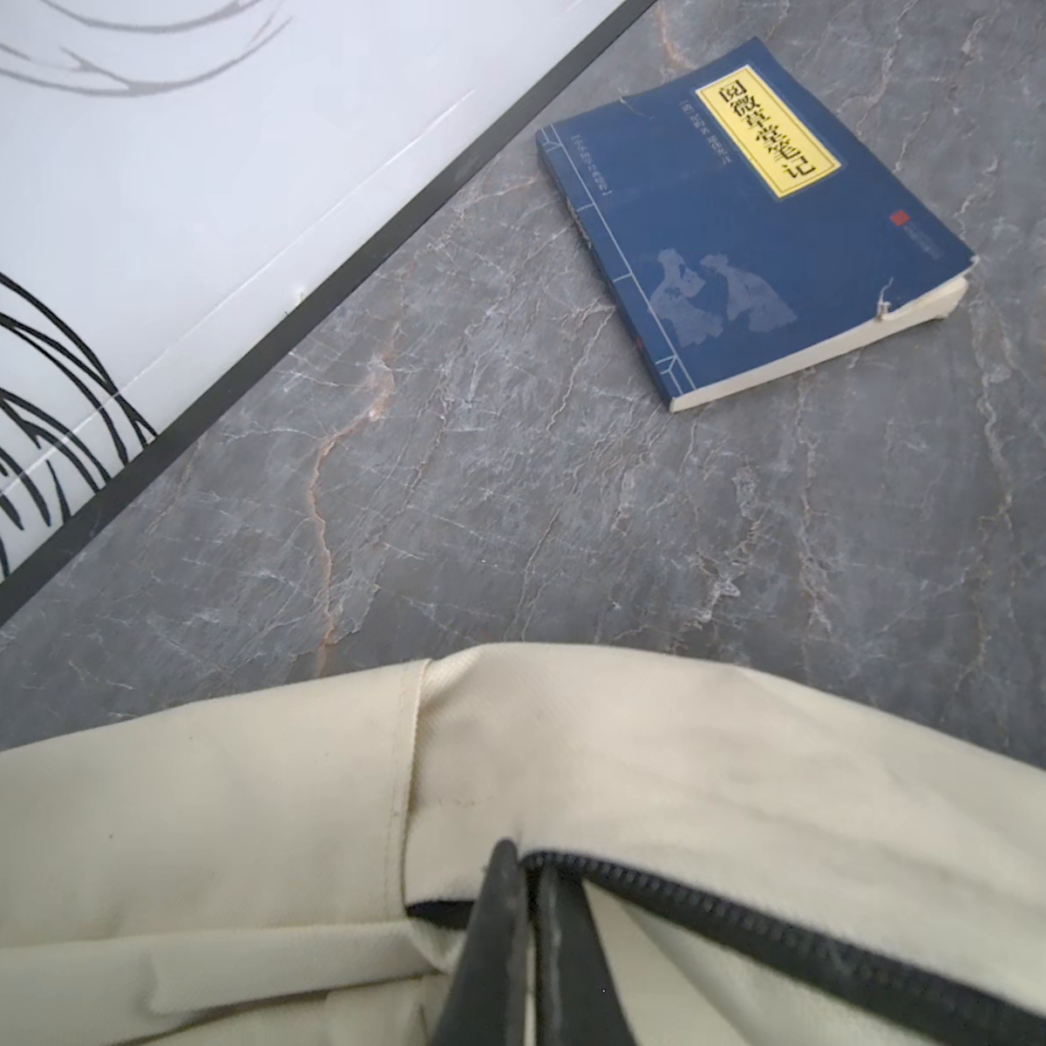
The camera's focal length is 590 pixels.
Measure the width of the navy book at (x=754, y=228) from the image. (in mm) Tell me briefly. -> Roughly 135 mm.
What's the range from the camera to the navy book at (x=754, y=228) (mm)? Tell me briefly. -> Around 272 mm.
